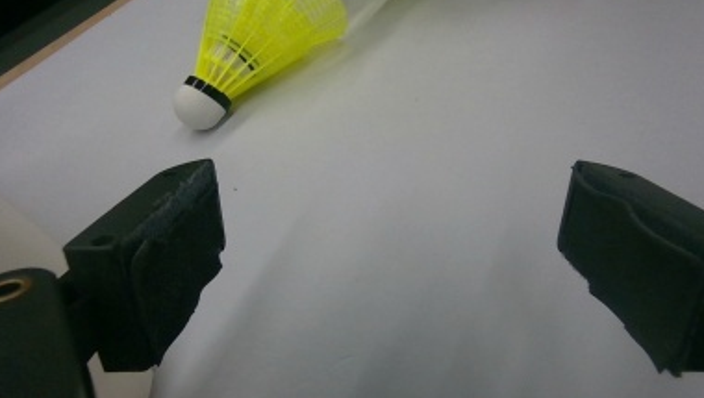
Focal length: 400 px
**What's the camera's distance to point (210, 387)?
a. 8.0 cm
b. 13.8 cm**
b.

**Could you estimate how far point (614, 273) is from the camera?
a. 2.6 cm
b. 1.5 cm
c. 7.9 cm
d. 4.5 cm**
c.

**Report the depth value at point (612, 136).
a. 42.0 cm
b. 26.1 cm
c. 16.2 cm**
c.

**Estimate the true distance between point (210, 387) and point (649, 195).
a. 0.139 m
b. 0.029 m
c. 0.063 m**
a.

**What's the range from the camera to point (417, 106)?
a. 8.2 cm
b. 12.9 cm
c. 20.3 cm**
c.

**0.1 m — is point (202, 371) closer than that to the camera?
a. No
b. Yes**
a.

